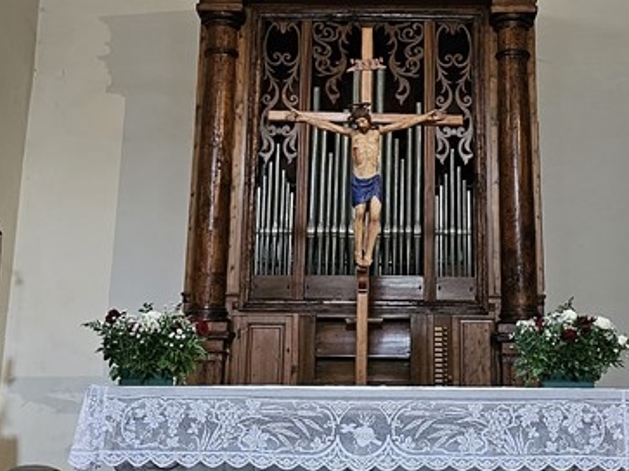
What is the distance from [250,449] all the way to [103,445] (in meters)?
0.52

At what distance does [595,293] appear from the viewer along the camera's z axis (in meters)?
6.62

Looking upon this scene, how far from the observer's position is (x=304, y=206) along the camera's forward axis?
5725mm

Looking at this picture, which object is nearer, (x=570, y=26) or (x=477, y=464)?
(x=477, y=464)

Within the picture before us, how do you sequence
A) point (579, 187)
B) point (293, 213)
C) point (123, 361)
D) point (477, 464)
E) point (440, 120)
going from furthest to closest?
point (579, 187) → point (293, 213) → point (440, 120) → point (123, 361) → point (477, 464)

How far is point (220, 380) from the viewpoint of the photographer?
17.4ft

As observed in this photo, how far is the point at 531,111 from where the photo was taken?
18.4 feet

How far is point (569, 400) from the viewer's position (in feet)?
10.0

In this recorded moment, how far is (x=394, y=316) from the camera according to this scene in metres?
5.48

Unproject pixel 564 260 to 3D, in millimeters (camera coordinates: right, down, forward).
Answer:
(1946, 196, 6704)

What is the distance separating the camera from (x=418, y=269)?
18.4 feet

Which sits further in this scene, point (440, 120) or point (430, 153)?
point (430, 153)

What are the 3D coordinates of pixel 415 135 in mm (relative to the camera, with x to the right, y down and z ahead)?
(680, -671, 5867)

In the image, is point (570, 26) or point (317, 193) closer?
point (317, 193)

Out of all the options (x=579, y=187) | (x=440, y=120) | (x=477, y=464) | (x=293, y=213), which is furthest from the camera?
(x=579, y=187)

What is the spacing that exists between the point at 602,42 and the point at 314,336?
3586 millimetres

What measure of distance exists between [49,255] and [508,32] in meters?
3.88

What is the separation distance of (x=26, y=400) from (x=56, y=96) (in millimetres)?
2439

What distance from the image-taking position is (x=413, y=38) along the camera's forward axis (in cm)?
605

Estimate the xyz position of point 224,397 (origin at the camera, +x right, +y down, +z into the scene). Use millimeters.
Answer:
(-315, 573, 3130)

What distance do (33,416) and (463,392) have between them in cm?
459

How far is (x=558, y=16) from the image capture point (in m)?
7.12

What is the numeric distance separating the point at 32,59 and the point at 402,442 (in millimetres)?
5464
